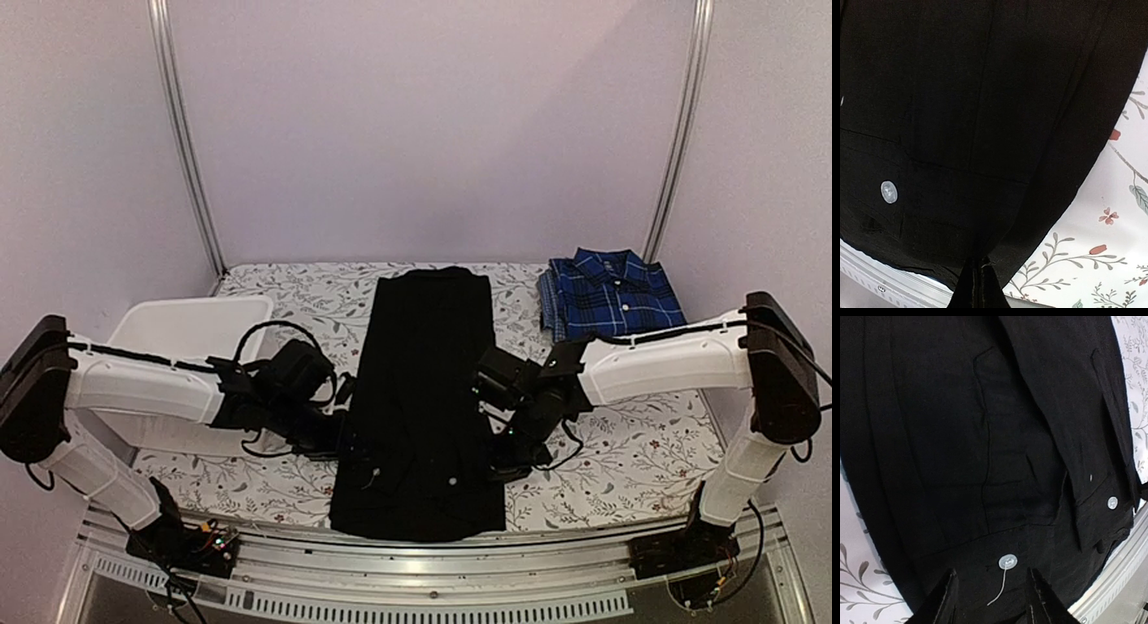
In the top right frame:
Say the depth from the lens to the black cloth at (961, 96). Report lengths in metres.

Along the camera's viewing axis, the black cloth at (961, 96) is 0.081 metres out.

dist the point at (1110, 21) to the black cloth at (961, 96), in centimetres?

Straight-line distance, the point at (1110, 21) to the black cloth at (961, 96): 6.6 centimetres.

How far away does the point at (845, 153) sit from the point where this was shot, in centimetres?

The point at (845, 153) lies at roughly 10.5 centimetres from the camera.

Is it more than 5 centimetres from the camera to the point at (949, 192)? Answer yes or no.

yes

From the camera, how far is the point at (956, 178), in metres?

From the viewpoint of this photo, the point at (956, 178) is 0.094 metres away.

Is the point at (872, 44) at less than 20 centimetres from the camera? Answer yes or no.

yes

